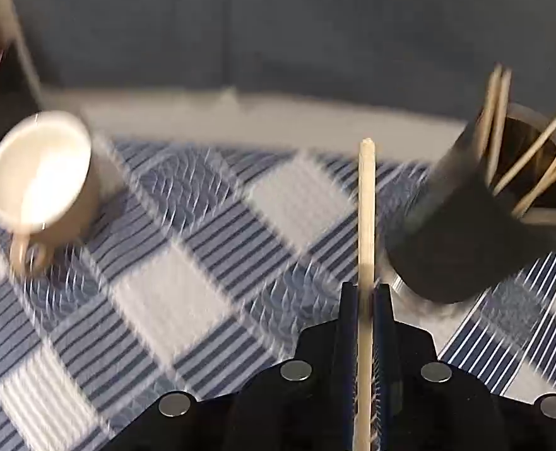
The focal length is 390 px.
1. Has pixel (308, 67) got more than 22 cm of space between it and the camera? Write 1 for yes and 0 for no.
1
